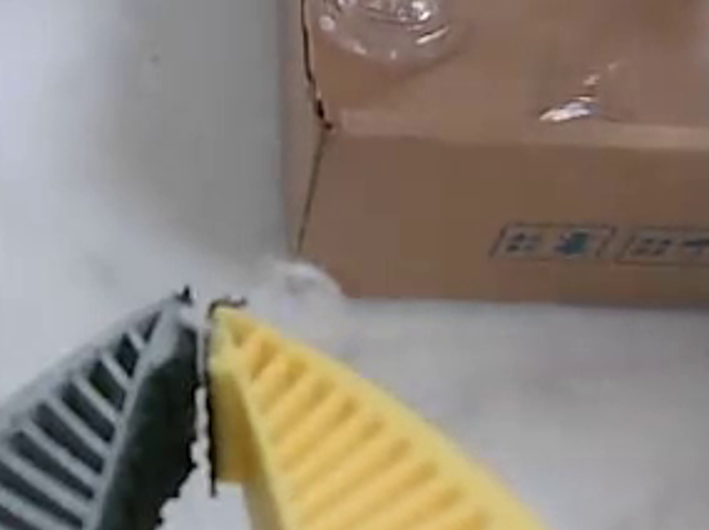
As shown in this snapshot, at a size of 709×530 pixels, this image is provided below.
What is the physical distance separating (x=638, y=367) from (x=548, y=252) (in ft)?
0.12

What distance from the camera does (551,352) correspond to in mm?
274

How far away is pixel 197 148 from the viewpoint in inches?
11.13

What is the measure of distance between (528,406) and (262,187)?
0.08m

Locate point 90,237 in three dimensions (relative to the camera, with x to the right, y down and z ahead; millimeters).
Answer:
(-63, -6, 266)

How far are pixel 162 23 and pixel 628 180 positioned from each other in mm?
136

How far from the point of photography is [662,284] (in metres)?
0.28

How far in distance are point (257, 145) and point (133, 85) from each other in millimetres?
37

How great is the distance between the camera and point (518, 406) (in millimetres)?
265

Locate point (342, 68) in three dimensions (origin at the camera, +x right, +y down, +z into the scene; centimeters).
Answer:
(-0.3, -5.5, 31.2)

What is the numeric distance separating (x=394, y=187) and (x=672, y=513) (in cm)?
9.5

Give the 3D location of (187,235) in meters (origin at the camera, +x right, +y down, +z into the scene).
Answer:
(-0.040, -0.007, 0.269)

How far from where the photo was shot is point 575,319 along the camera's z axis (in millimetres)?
283

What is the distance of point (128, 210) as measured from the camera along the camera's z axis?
0.888 feet

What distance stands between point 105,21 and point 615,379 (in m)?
0.16

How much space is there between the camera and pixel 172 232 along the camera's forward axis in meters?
0.27

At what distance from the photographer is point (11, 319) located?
10.04 inches

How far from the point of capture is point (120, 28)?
0.981 feet
